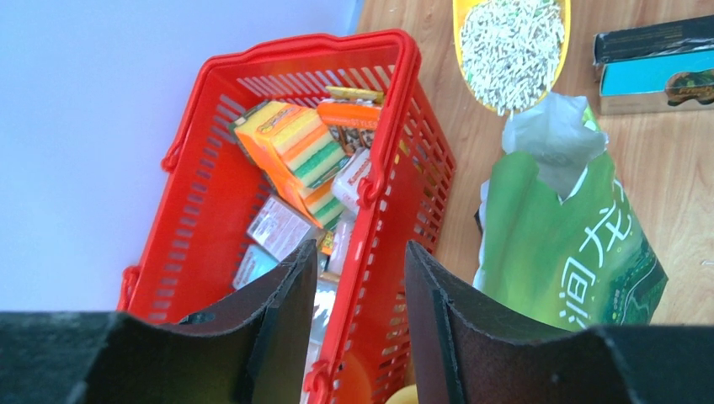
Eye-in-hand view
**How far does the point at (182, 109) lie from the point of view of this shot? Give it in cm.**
48.4 centimeters

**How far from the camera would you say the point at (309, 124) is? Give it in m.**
0.448 meters

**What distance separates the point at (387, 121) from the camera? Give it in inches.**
11.7 inches

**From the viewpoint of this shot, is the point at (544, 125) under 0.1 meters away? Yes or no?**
no

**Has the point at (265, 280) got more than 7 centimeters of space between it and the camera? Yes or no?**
yes

